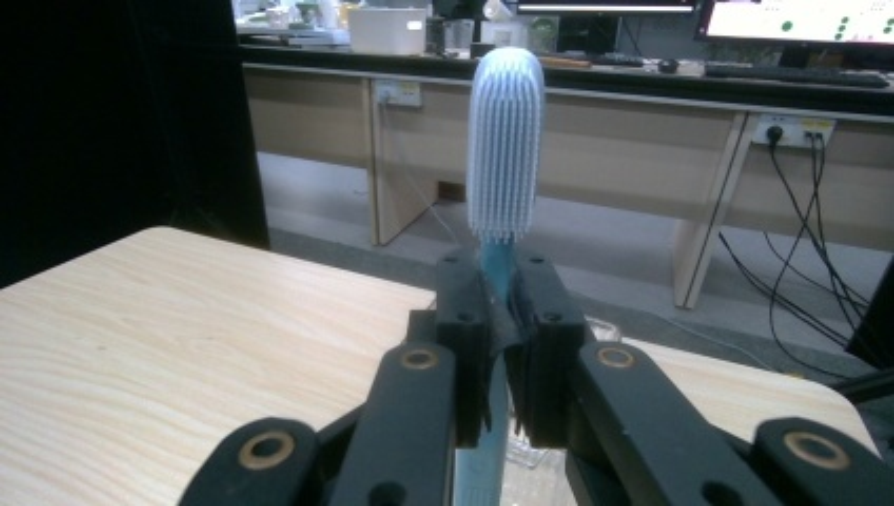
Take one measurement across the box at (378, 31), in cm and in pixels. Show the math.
Actual size ≈ 24.6 cm
Edges: (351, 31), (424, 31)
Size in pixels = 424 − 351 = 73 px
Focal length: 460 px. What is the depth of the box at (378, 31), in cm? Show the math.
Distance from the camera = focal length × actual size ÷ size in pixels = 460 × 24.6 ÷ 73 = 155.0 cm
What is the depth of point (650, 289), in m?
1.66
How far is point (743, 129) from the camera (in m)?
1.24
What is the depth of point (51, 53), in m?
1.07
